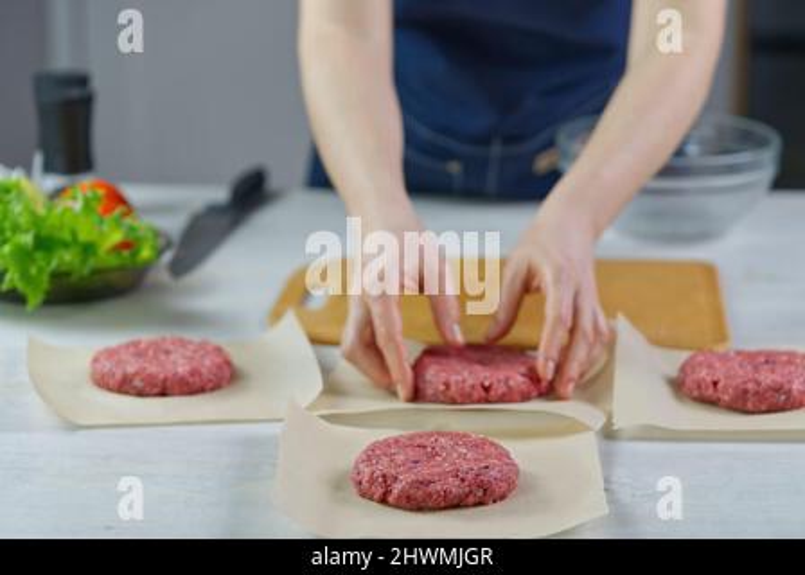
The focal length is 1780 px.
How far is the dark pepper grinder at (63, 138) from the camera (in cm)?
181.4
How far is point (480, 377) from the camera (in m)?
1.302
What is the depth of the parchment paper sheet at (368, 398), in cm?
130.5
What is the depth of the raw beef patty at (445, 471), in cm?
110.7
